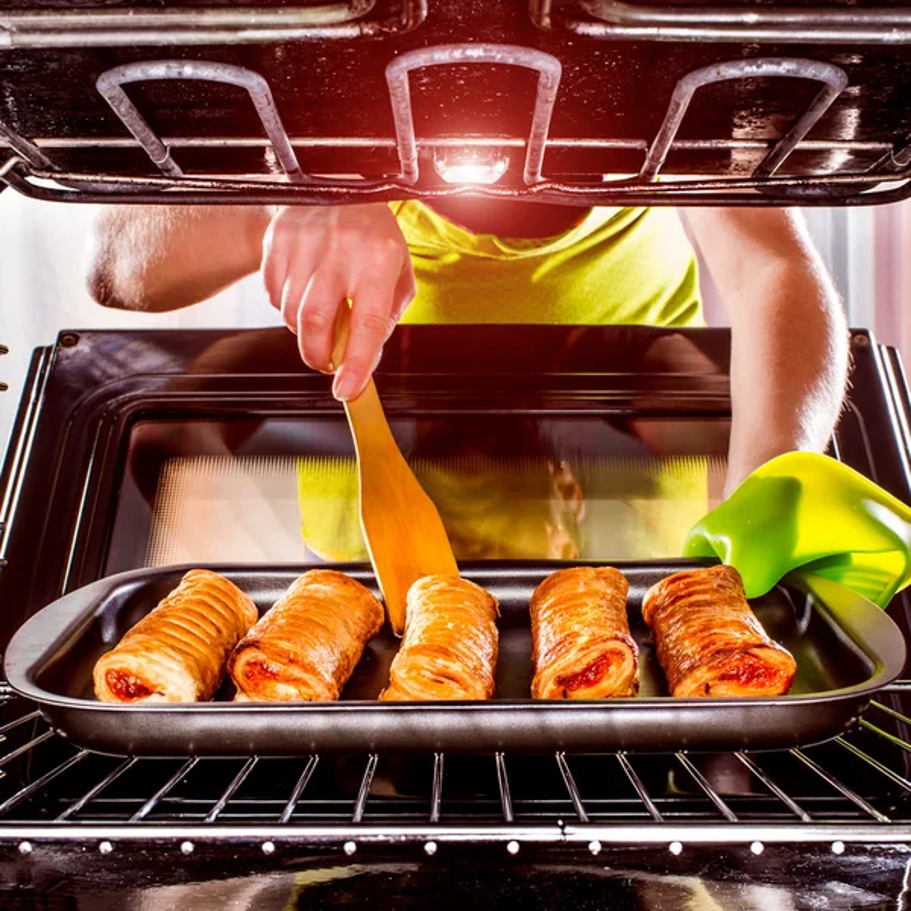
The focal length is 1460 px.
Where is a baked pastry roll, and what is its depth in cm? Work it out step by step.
Location: (178, 644)
Edge pixels: (102, 700), (243, 592)
Apparent size = sqrt((243 - 102)^2 + (700 - 592)^2) = 178 px
Physical size: about 9.3 cm
Depth = focal length * physical size / apparent size = 1460 * 9.3 / 178 = 76.3 cm
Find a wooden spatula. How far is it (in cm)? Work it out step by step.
Location: (390, 501)
Edge pixels: (342, 307), (403, 629)
Apparent size = sqrt((403 - 342)^2 + (629 - 307)^2) = 328 px
Physical size: about 18.9 cm
Depth = focal length * physical size / apparent size = 1460 * 18.9 / 328 = 84.1 cm
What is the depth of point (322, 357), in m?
0.858
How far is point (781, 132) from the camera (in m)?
0.622
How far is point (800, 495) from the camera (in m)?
0.844
